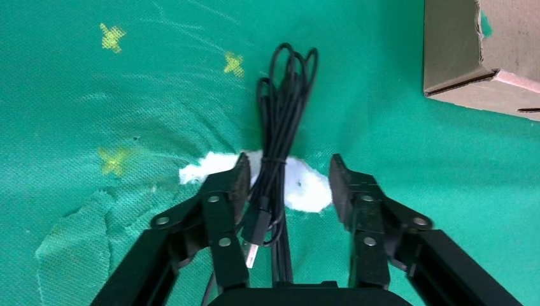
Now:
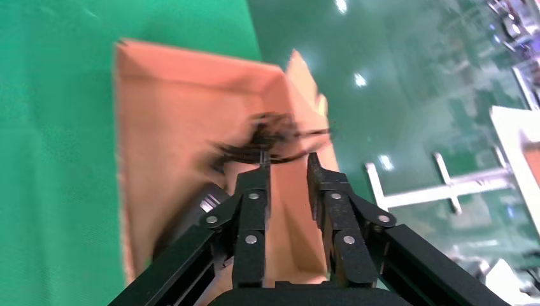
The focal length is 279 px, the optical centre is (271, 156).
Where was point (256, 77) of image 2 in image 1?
out of view
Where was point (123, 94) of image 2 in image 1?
out of view
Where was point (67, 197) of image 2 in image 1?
out of view
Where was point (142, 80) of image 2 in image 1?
out of view
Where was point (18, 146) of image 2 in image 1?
out of view
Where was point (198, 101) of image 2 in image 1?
out of view
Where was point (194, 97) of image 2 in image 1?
out of view
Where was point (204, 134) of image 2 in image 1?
out of view
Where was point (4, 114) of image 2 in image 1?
out of view
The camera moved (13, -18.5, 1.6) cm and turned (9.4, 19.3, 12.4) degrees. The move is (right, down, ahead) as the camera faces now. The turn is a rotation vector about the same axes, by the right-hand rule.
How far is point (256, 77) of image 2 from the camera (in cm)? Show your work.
Match in image 1: out of view, so can't triangulate
Depth by eye ≈ 36.5 cm
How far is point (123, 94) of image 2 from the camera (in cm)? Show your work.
Match in image 1: out of view, so can't triangulate
Depth by eye ≈ 29.7 cm
